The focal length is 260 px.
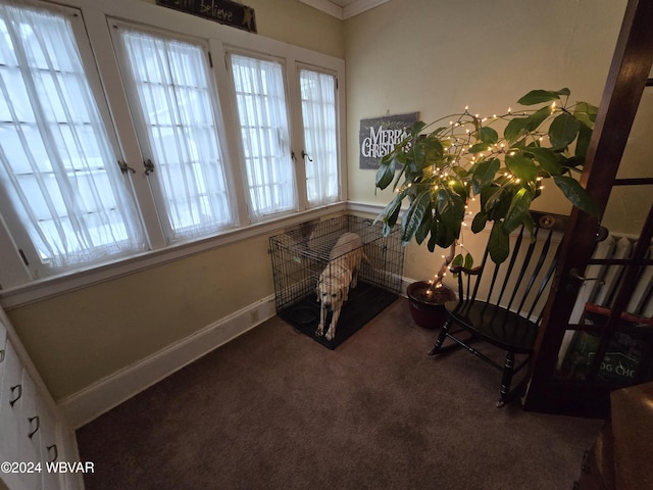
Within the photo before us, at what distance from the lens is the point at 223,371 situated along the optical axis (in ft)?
5.72

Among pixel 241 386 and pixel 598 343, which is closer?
pixel 598 343

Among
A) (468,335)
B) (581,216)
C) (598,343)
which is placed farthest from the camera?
(468,335)

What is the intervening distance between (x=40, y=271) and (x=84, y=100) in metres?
0.84

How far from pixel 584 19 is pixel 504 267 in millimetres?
1450

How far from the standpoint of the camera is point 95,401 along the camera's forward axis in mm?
1458

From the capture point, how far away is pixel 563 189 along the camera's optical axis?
3.12 ft

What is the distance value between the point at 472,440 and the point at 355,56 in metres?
2.86

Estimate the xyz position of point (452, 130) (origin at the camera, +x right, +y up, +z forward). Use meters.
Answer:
(0.92, 0.83, 1.88)

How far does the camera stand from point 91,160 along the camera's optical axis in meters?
1.30

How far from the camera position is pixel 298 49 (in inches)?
77.9

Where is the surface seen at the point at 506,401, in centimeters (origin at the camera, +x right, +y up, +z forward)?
(100, -87, 144)

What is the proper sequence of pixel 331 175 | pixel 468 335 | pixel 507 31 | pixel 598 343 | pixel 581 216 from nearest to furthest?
pixel 581 216
pixel 598 343
pixel 507 31
pixel 468 335
pixel 331 175

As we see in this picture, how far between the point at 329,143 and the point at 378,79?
2.16ft

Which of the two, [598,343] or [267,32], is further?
[267,32]

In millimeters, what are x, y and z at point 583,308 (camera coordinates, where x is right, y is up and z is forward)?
(1321, -328, 1329)

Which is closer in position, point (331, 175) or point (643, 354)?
point (643, 354)

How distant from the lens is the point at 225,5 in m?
1.57

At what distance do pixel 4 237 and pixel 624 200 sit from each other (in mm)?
2938

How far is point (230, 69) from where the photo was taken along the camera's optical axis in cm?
167

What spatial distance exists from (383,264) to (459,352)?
1.06 meters

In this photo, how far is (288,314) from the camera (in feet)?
7.50

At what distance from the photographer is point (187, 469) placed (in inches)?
47.9
